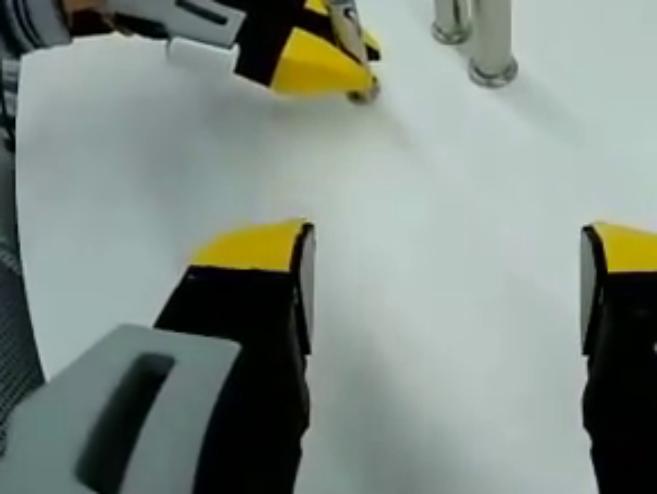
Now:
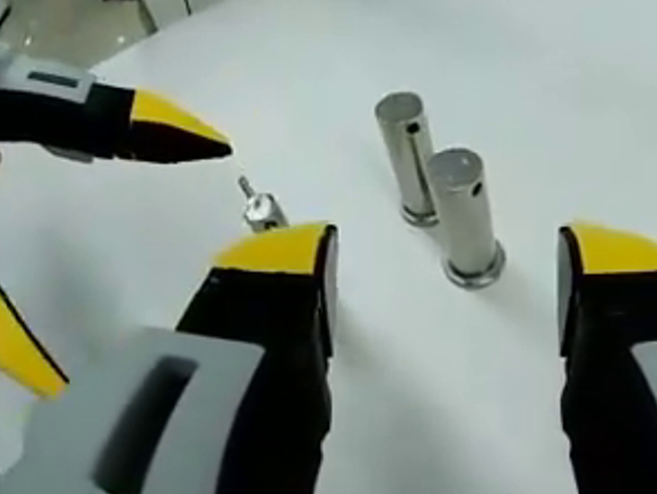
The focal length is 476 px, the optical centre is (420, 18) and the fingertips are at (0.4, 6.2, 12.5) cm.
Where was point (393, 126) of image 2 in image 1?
out of view
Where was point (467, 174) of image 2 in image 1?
out of view
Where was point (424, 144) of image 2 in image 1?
out of view
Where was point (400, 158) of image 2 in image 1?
out of view
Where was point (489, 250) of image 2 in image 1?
[507, 55]
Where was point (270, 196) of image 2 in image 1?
out of view
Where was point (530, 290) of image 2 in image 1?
[537, 96]
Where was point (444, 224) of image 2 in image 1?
[472, 34]
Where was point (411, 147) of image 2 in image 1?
out of view
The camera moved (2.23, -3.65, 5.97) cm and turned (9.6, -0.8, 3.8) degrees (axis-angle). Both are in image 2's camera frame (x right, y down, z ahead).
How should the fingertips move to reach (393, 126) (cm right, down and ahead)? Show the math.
Same point in image 1: out of view, so can't triangulate
Depth ≈ 18.2 cm
Right of the camera = (x − centre x) × depth ÷ focal length = (393 − 420) × 18.2 ÷ 476 = -1.0 cm
Down from the camera = (y − centre y) × depth ÷ focal length = (126 − 18) × 18.2 ÷ 476 = 4.1 cm
Offset = (right, down, depth) − fingertips = (-1.0, 4.1, 18.2) − (0.4, 6.2, 12.5) = (-1.4, -2.1, 5.7) cm
Would the fingertips close on that exact spot? no
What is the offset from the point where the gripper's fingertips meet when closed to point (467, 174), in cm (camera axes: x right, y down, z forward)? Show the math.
Same point in image 1: out of view, so can't triangulate
Depth ≈ 14.9 cm
Right of the camera ≈ 1.5 cm
Down from the camera ≈ 5.1 cm
Offset = (right, down, depth) − fingertips = (1.5, 5.1, 14.9) − (0.4, 6.2, 12.5) = (1.1, -1.1, 2.4) cm
Would the fingertips close on that exact spot? no
